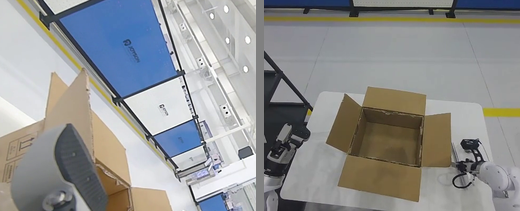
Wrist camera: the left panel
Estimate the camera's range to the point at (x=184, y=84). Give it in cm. 368.4cm.
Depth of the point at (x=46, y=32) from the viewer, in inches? 99.5in.
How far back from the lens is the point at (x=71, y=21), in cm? 264.1cm.
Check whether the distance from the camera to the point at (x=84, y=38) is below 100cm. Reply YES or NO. NO.
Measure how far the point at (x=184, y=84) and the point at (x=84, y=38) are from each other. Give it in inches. 66.0in.
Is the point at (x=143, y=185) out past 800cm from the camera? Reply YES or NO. NO.
